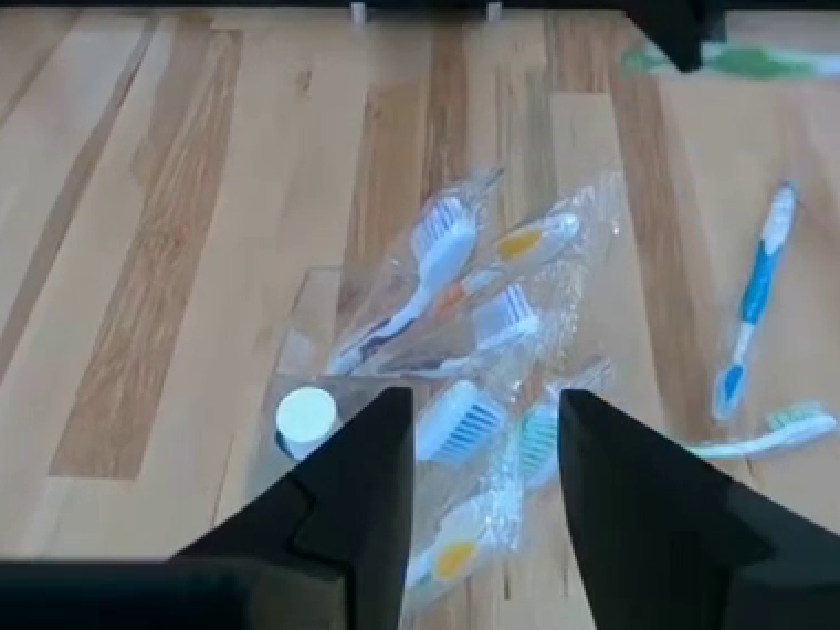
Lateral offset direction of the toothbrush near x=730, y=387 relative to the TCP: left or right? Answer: right
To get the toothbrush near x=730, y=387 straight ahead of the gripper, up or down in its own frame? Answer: down
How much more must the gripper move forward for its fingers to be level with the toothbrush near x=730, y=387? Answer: 0.235 meters
